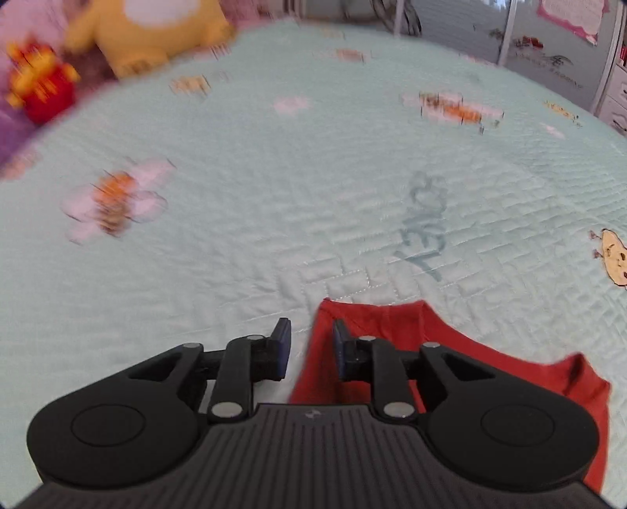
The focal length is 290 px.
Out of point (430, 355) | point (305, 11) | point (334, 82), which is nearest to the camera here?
point (430, 355)

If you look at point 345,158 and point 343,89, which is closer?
point 345,158

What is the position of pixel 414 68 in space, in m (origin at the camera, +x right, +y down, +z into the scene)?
(0.212, -0.404, 0.508)

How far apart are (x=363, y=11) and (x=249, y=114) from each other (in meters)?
1.72

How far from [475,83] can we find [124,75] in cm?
87.1

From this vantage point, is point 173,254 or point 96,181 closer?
point 173,254

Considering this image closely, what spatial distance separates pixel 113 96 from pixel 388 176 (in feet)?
2.03

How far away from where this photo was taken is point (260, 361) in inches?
3.80

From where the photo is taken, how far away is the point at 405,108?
1.205 ft

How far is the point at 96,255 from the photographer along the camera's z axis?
206 millimetres

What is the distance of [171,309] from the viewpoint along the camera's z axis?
181mm

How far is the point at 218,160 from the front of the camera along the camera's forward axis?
0.28 meters

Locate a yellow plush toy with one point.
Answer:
[153, 27]

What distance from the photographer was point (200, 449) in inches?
1.66

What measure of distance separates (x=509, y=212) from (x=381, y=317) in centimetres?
18.4

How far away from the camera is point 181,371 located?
70mm

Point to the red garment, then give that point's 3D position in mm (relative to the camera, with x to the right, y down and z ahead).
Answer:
(391, 317), at (47, 39, 175)

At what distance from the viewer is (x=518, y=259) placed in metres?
0.21

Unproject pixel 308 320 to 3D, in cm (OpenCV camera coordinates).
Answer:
(-0.5, 4.1, 18.0)

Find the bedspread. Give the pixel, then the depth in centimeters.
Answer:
(274, 196), 24.7 centimeters
